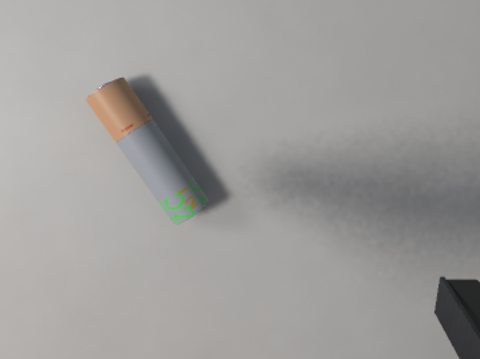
| alignment offset from the tool axis to the battery (mm) | left 36 / up 5 |
| the spot at [299, 26] lateral offset from jaws (mm) | right 28 |
| fingertips to the battery along approach axis (mm) | 82 |
| end effector to the spot at [299, 26] axial (mm) | 119 |
